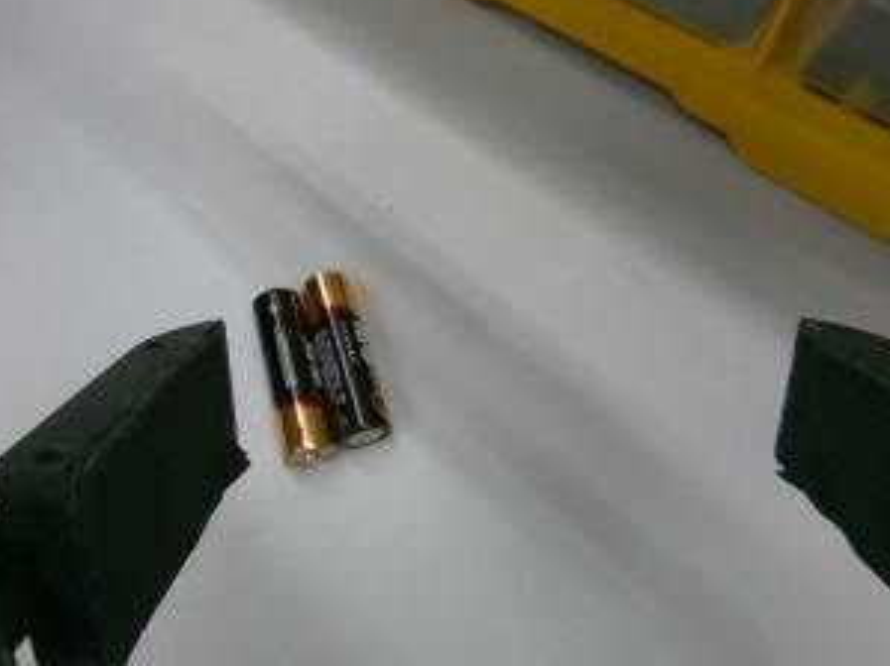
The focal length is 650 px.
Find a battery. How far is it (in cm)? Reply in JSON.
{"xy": [352, 390], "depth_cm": 16.8}
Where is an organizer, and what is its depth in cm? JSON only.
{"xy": [879, 66], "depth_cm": 17.5}
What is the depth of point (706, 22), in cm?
20.1
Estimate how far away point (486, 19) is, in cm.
25.1
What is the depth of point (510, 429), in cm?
17.1
